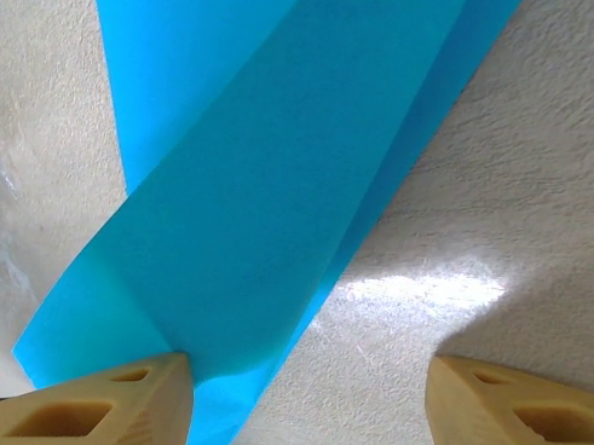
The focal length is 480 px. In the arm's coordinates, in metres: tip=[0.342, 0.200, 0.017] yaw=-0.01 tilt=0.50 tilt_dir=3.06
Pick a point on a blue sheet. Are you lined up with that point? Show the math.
Blue sheet: pixel (278, 110)
Where the gripper would land: (337, 343)
Error right in the image: about -0.009 m
Error up in the image: about 0.051 m
Image right, in the arm's axes = (cos(yaw), sin(yaw)) = (cos(-0.01), sin(-0.01)) = (1.000, -0.010)
Image up, in the arm's axes = (-sin(yaw), cos(yaw)) = (0.010, 1.000)
Move = error right * image right + error up * image up = -0.009 * (1.000, -0.010) + 0.051 * (0.010, 1.000) = (-0.008, 0.051) m
Target = tip + move = (0.342, 0.200) + (-0.008, 0.051) = (0.334, 0.251) m
Distance to move = sqrt((-0.008)^2 + 0.051^2) = 0.052 m
Lined up (within 0.02 m)? 0.052 >= 0.02, so no
